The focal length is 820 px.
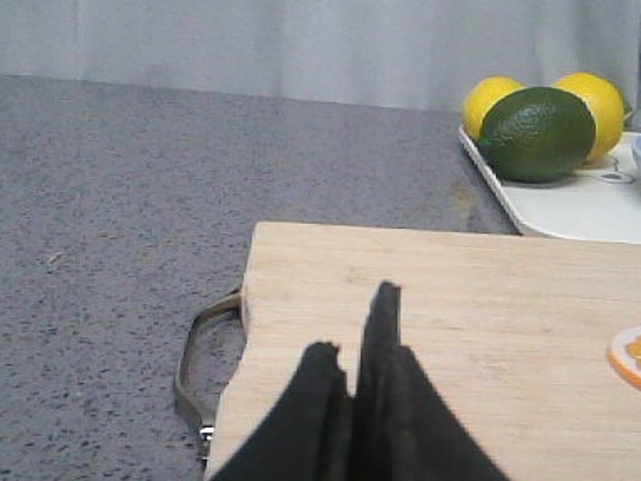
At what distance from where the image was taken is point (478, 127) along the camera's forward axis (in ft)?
1.985

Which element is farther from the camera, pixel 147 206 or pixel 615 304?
pixel 147 206

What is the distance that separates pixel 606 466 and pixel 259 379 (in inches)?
4.50

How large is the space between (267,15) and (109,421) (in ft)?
1.746

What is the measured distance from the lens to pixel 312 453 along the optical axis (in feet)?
0.287

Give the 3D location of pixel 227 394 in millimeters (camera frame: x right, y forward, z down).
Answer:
(-30, 272, 50)

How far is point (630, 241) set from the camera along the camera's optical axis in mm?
472

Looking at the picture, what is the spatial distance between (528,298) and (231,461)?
288 mm

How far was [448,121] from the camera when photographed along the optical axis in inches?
29.07

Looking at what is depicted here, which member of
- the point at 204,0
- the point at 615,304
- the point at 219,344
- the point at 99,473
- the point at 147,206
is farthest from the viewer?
the point at 204,0

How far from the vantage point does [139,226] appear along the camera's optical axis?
44.6 cm

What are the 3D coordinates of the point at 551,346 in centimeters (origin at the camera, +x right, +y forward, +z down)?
(9.0, 31.6, 4.1)

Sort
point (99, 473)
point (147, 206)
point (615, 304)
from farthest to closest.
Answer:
point (147, 206) → point (615, 304) → point (99, 473)

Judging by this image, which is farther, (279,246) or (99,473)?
(279,246)

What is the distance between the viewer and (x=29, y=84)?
746 mm

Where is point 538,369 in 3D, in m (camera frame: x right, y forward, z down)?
(0.080, 0.299, 0.048)

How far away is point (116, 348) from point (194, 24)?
483mm

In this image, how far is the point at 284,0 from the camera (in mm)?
737

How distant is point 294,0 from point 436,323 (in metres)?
0.485

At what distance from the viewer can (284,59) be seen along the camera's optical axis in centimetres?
75.8

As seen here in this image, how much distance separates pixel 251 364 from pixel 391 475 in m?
0.205

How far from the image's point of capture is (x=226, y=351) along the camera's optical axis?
0.327m

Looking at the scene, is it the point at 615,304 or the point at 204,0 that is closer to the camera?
the point at 615,304
